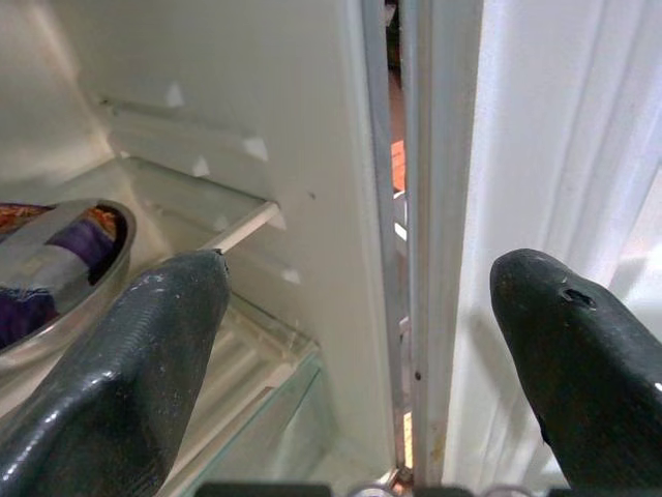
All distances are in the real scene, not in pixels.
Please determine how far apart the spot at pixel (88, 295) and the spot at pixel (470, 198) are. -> Around 23.0 cm.
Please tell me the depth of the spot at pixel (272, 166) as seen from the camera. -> Around 30.9 cm.
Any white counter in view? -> No.
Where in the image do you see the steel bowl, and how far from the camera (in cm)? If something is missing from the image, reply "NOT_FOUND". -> (119, 262), 27.6 cm
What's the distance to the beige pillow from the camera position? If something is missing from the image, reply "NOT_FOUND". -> NOT_FOUND
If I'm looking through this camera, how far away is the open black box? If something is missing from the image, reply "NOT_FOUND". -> NOT_FOUND
